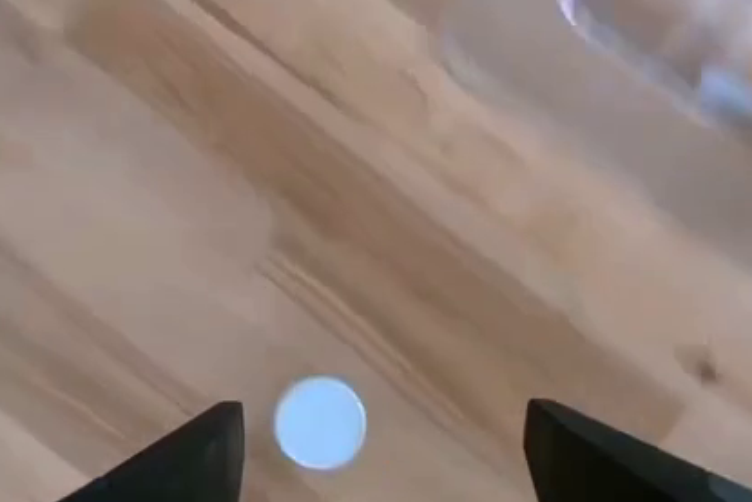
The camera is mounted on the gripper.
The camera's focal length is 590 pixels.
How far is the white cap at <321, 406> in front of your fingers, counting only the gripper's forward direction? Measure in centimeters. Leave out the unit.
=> 10.5
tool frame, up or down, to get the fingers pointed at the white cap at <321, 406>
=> down
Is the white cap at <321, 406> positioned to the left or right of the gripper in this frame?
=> left
